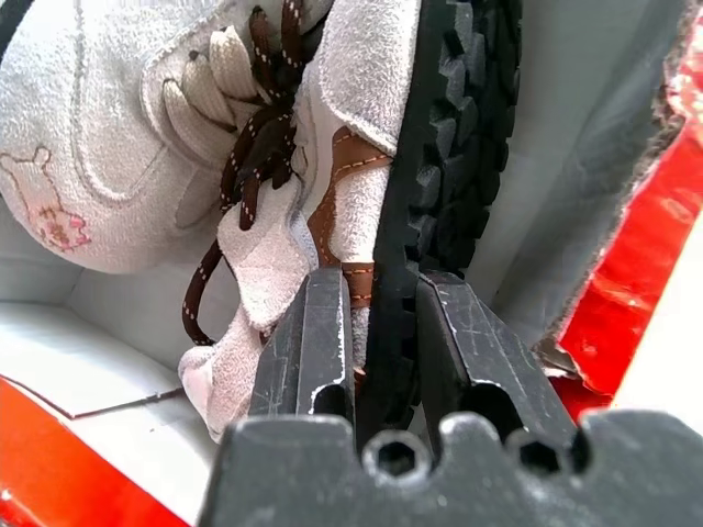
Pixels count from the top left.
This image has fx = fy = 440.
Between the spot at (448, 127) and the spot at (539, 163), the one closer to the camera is the spot at (448, 127).
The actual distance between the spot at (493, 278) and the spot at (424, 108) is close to 8.7 cm.
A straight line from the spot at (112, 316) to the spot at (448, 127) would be 18.0 cm long.
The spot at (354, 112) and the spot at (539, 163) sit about 8.7 cm from each other.
